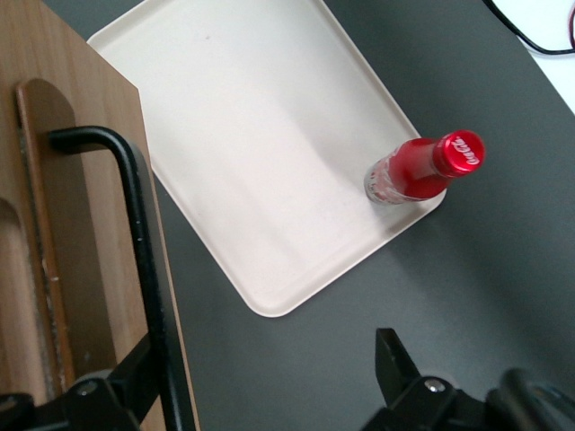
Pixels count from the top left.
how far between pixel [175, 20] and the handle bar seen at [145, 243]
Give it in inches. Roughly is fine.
15

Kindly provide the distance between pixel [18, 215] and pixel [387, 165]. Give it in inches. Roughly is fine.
10

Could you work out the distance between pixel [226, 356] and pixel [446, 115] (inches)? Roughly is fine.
15

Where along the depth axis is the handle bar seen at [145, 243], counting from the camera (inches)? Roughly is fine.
5

